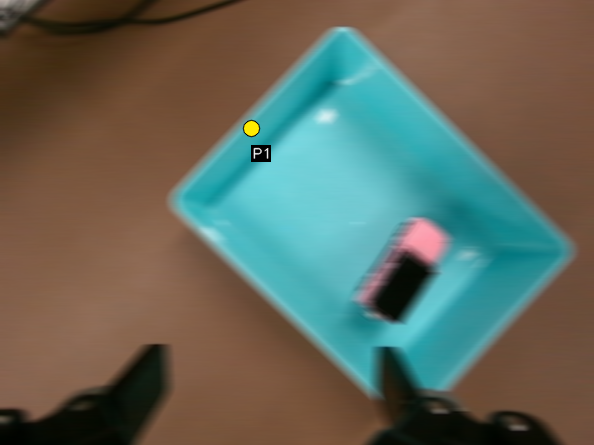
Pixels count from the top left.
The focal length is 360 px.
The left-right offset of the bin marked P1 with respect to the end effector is 3 cm left.
